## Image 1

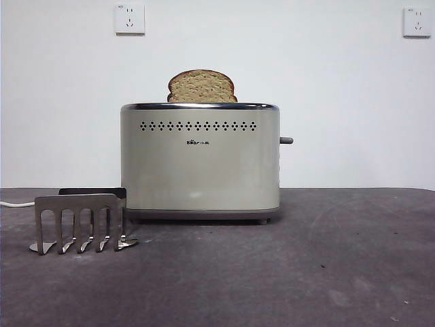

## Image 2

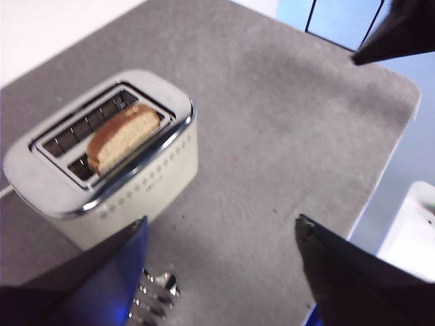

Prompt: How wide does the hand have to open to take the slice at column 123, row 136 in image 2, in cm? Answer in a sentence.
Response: I'd estimate 4.8 centimetres.

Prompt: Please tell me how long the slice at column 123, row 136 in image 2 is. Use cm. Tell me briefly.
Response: around 11.5 centimetres

